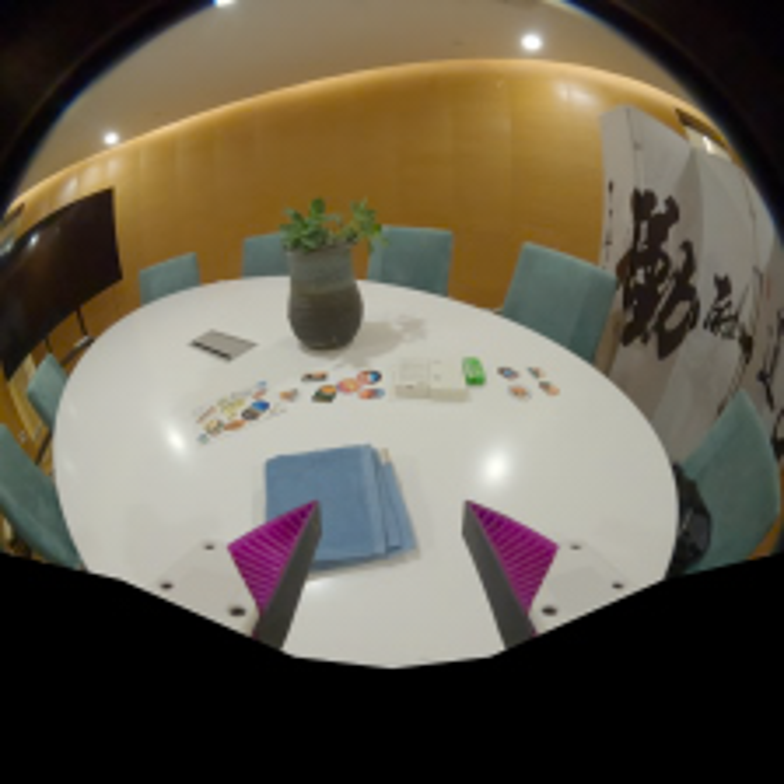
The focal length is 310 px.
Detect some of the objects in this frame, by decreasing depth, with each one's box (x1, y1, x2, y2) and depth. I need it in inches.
- teal chair: [242, 231, 290, 276]; 69.3 in
- teal chair: [140, 252, 200, 304]; 64.4 in
- teal chair: [368, 228, 455, 294]; 62.3 in
- teal chair: [500, 242, 616, 364]; 44.0 in
- gray notebook: [192, 332, 256, 360]; 34.6 in
- gray vase: [287, 245, 364, 350]; 27.9 in
- green plastic object: [462, 357, 486, 385]; 26.9 in
- green leafy plant: [280, 200, 382, 252]; 24.4 in
- folded blue cloth: [266, 444, 413, 567]; 15.1 in

